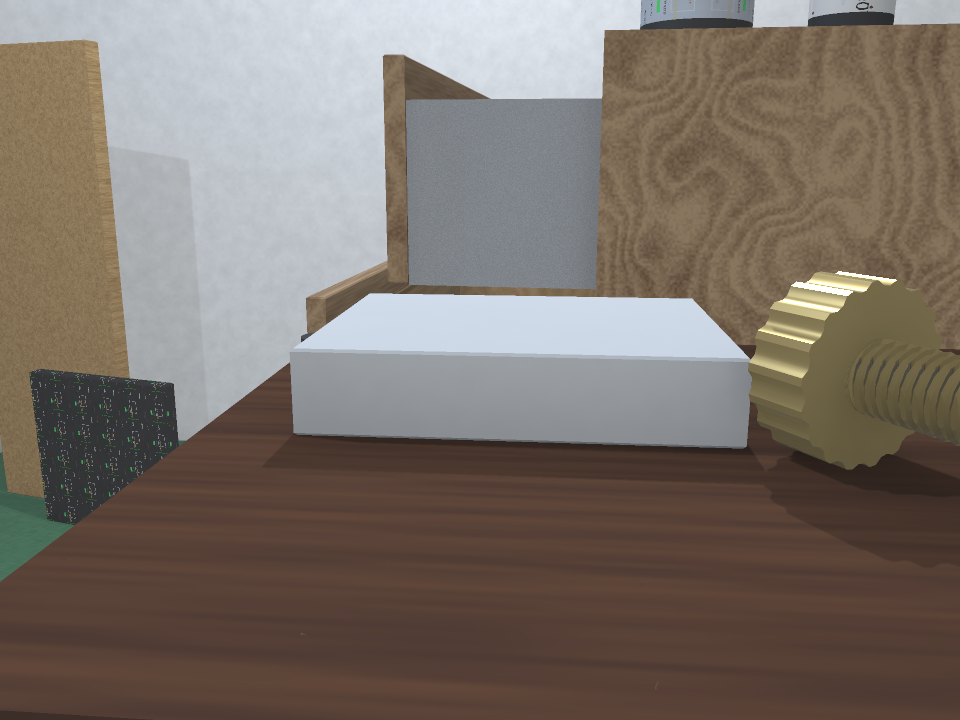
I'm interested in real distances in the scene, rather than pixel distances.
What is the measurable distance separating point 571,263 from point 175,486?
313 mm

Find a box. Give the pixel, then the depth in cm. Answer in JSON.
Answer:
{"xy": [523, 372], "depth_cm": 22.9}

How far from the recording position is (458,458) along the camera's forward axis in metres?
0.221

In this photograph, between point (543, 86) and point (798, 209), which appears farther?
point (543, 86)

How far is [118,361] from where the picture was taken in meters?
2.873

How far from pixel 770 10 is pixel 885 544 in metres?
3.619

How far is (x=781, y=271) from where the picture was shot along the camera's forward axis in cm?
45.0

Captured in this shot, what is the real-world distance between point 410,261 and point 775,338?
308mm

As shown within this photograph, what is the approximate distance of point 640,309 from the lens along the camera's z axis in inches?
11.63

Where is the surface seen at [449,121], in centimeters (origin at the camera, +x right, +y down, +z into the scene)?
(-1.7, -13.1, 46.9)

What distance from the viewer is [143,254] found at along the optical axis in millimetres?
3584

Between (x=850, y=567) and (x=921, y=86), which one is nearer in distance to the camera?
(x=850, y=567)

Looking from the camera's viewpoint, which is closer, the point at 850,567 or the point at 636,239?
the point at 850,567

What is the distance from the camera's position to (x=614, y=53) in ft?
1.435

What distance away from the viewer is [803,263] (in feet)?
1.467

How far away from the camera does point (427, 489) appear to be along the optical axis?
20.0 cm

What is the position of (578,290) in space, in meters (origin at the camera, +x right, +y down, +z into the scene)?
(0.104, -0.073, 0.899)

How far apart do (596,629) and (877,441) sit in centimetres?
11.2
